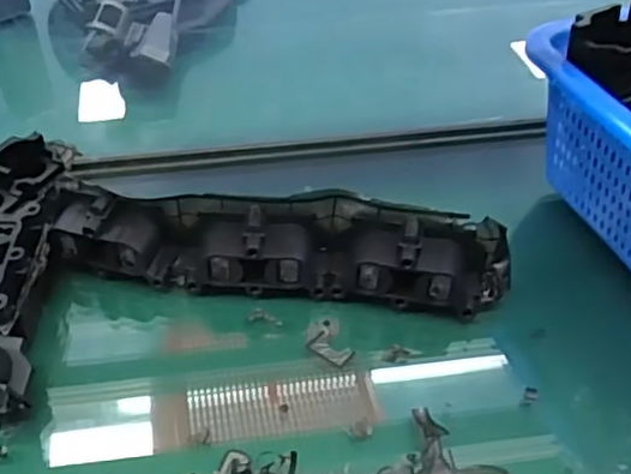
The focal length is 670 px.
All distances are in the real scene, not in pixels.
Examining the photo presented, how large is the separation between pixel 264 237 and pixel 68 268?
0.150 meters

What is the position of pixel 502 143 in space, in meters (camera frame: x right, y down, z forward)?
(0.152, -0.076, 0.582)

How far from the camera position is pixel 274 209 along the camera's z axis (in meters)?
0.454

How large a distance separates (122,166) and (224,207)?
0.165 m

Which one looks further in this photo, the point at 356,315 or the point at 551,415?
the point at 551,415

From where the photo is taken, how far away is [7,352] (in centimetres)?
38.2

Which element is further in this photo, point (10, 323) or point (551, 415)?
point (551, 415)

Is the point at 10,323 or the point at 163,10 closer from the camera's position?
the point at 10,323

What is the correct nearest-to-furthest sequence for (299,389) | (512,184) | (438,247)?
(438,247), (512,184), (299,389)

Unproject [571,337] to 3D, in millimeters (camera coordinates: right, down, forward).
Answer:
(197, 79, 540)

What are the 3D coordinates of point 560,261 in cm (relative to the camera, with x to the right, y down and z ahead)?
(19.2, 2.0, 55.4)

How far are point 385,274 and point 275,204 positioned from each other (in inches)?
3.40

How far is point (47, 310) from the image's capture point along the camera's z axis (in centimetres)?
45.2

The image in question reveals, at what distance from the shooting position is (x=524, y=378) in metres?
0.578

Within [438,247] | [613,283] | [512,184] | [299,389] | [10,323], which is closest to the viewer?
[10,323]

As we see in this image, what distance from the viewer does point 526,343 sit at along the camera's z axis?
575 mm

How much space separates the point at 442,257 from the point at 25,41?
0.616 m

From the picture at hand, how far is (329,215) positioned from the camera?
46.3cm

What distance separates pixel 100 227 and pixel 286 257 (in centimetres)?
12.9

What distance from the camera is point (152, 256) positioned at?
46.2 centimetres

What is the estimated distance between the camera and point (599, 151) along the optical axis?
0.477 metres

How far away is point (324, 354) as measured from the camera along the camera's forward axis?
435 millimetres

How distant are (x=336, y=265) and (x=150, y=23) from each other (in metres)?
0.369
